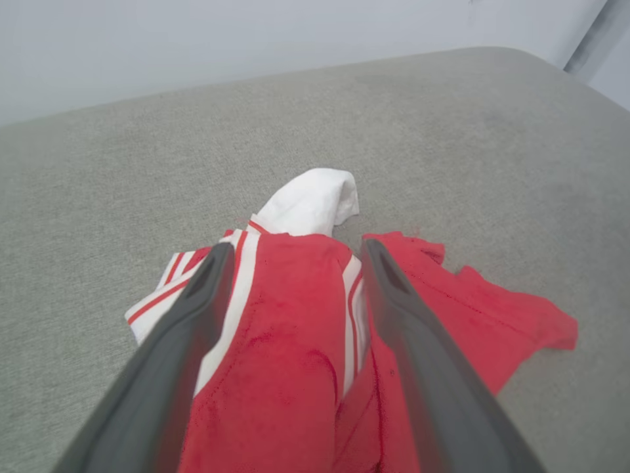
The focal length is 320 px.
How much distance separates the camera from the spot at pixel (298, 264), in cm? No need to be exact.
Roughly 18cm from the viewpoint.
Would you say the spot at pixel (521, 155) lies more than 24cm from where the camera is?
Yes
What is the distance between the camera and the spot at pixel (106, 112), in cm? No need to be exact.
About 35cm from the camera.
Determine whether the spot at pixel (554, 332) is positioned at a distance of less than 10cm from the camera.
No
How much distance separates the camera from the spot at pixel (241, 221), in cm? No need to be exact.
It's about 25cm away.
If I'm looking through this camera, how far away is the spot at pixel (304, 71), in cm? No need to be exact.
Depth: 43cm.
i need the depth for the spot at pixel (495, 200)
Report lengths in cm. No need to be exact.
Estimated at 29cm.
